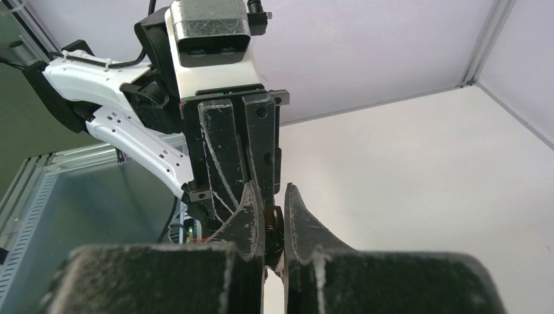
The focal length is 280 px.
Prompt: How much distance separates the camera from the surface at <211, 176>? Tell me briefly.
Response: 21.1 cm, roughly.

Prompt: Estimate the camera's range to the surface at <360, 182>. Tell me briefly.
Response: Depth: 62.2 cm.

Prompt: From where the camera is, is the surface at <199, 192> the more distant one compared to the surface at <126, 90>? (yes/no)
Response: No

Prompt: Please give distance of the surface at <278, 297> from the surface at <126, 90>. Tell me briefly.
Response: It comes to 30.7 cm.

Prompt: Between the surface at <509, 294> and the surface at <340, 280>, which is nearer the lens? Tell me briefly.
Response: The surface at <340, 280>, by the look of it.

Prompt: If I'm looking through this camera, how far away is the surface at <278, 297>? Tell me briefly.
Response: Maybe 8.2 cm.

